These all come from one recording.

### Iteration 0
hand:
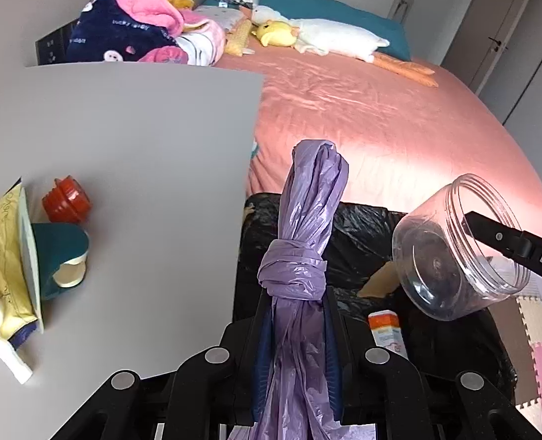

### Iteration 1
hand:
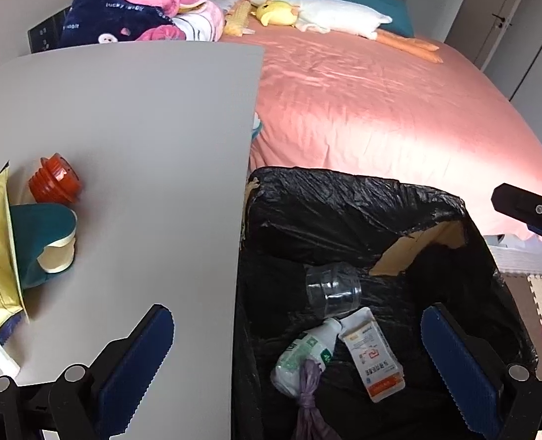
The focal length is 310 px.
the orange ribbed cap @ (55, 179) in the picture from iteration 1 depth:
173 millimetres
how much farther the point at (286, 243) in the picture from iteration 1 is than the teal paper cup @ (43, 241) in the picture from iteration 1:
305 millimetres
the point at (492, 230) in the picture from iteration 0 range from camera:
162 millimetres
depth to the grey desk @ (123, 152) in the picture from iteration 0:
285 millimetres
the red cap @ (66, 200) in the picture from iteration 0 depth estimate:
192 millimetres
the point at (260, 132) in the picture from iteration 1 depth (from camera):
861 millimetres
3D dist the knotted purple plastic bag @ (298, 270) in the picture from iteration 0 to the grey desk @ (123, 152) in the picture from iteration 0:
254 millimetres
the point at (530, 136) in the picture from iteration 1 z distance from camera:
1079 millimetres
